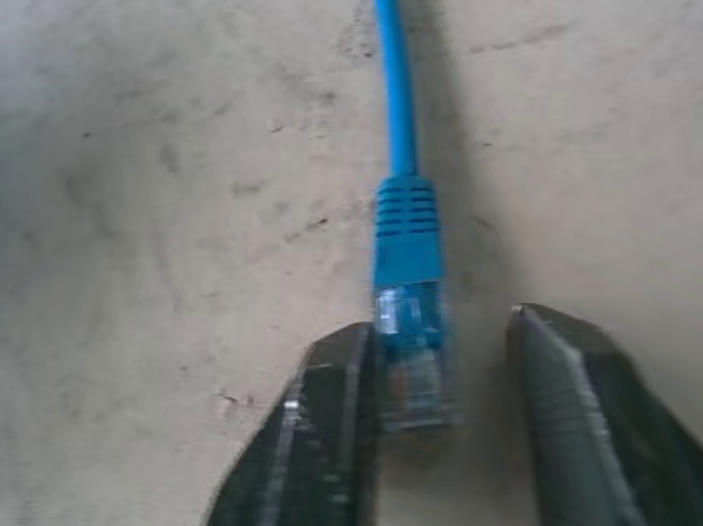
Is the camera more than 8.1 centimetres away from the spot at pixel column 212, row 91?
yes
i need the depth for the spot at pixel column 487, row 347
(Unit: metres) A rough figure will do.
0.10 metres
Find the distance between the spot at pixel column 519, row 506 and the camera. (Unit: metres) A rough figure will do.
0.08 metres
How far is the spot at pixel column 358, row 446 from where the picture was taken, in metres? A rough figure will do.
0.08 metres
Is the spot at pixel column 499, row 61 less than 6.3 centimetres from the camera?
no
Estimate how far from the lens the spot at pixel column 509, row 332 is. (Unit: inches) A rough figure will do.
4 inches
